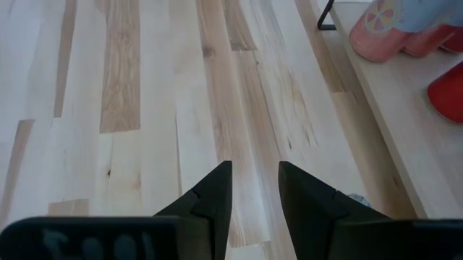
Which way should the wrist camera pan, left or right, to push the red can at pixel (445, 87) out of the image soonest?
left
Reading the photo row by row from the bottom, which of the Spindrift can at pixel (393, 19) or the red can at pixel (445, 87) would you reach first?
the red can
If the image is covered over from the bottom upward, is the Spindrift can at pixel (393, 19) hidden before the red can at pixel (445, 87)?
no
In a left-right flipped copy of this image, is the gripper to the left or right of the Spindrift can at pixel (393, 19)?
right
